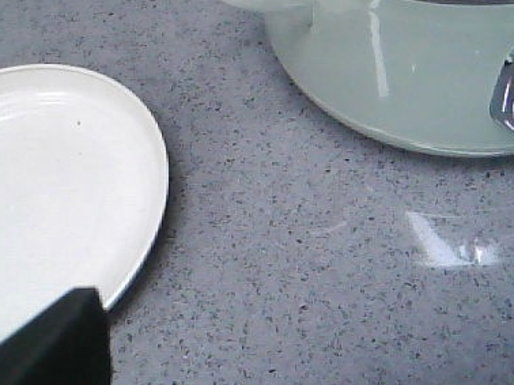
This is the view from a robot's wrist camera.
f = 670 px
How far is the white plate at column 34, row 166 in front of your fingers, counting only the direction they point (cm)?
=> 27.6 centimetres.
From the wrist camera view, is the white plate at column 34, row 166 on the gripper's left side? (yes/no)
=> Yes.
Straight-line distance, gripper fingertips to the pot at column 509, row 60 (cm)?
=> 20.0 centimetres.
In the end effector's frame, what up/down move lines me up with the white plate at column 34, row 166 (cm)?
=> 8.3 centimetres down.
